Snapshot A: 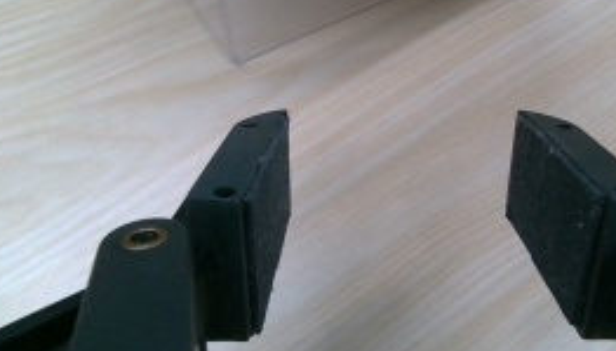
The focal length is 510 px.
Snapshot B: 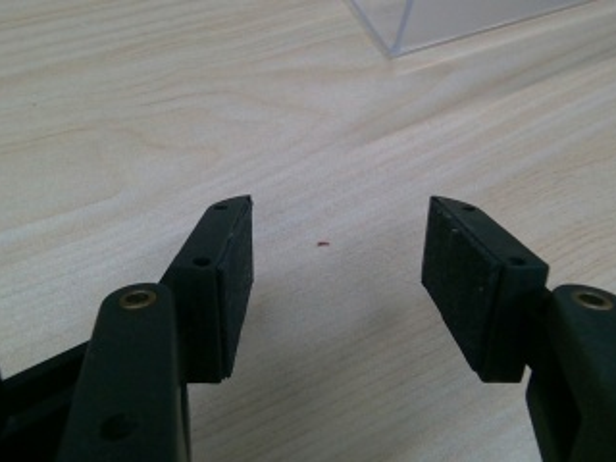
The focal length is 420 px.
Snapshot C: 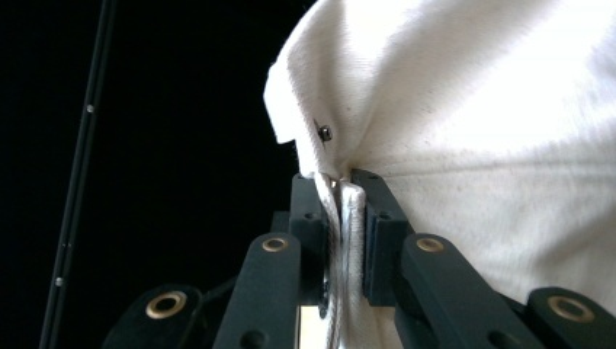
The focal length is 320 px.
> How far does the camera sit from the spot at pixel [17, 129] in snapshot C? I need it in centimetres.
81.8 cm.
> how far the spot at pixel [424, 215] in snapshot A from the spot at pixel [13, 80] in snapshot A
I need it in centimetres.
14.7 cm.
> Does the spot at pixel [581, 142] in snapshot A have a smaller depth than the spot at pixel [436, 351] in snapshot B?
Yep.
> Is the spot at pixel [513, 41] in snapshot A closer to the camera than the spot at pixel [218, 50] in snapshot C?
Yep.
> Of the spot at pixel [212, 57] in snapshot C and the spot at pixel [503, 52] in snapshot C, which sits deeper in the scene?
The spot at pixel [212, 57] in snapshot C.
